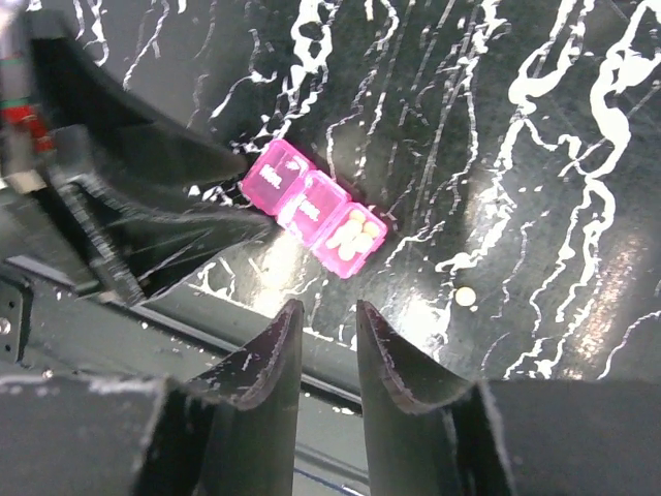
1. What distance is the spot at x=19, y=104 from the camera at? [mm] No need to be exact. Answer in JSON.
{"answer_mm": 137}
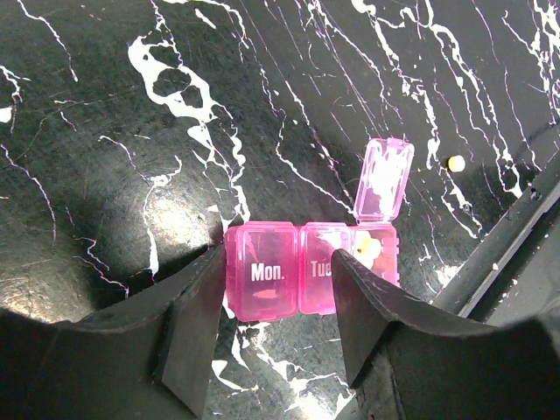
2. What distance is the spot at x=522, y=204 from the camera at? [mm] No need to be exact. Answer in JSON.
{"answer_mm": 290}
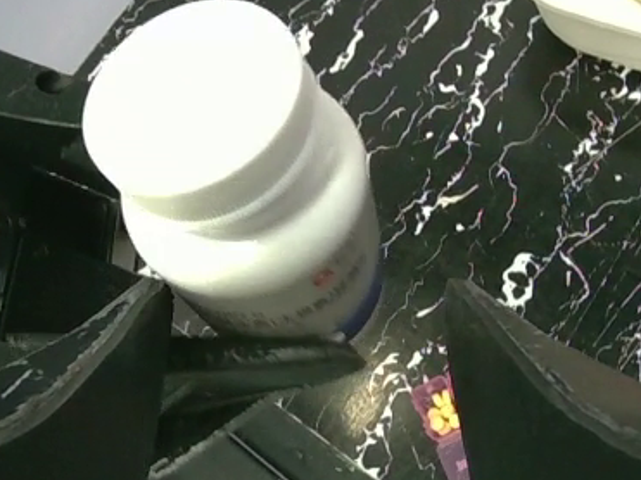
3. What distance is the spot at x=83, y=432 from the camera at? [mm] No need to be exact. Answer in JSON.
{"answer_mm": 92}
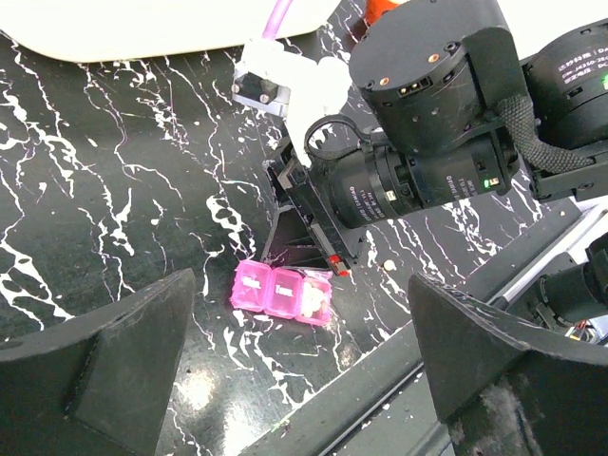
4. What distance is the spot at x=419, y=259 from the camera at? [mm] No need to be exact. Answer in JSON.
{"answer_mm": 423}
